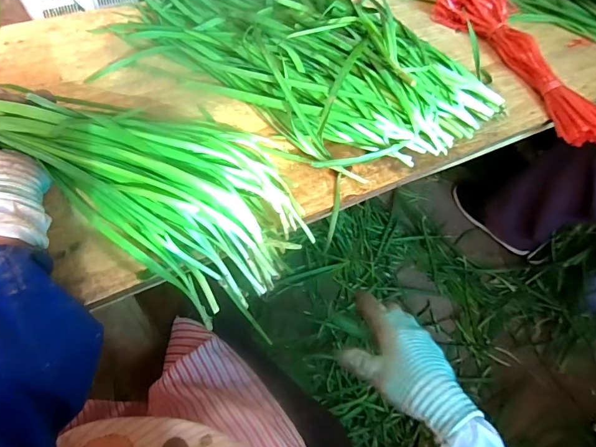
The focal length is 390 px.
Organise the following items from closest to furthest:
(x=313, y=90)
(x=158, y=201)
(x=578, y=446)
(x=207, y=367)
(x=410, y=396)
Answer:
(x=158, y=201) → (x=410, y=396) → (x=313, y=90) → (x=207, y=367) → (x=578, y=446)

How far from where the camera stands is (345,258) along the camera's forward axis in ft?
3.502

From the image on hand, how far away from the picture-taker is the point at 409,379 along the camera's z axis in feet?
1.222

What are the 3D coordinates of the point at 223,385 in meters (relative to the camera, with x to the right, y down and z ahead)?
(-0.094, 0.196, 0.481)

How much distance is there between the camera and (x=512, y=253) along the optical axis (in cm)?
117.5

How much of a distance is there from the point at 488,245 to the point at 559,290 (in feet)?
0.658

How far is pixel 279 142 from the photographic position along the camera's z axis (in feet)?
1.383

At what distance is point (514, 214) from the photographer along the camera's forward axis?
114.3cm

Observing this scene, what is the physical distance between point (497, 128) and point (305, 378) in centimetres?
62.9

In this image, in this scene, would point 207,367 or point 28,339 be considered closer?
point 28,339

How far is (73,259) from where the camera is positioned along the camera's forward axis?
0.326 meters

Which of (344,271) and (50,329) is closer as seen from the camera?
(50,329)

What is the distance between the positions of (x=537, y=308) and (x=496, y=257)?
0.164 metres

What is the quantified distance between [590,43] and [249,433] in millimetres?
744

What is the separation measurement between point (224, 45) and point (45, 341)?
381mm

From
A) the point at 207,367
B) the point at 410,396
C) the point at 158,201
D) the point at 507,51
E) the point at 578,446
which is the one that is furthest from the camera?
the point at 578,446

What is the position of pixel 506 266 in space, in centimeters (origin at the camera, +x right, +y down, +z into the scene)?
(58.9, 11.8, 115.9)

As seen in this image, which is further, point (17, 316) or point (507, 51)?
point (507, 51)

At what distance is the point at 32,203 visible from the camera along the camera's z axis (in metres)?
0.271

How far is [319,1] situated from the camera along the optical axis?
1.630ft

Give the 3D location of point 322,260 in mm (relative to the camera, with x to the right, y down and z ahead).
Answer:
(61, 97, 1051)

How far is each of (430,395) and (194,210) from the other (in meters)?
0.264

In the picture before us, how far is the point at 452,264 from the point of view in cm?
109.9
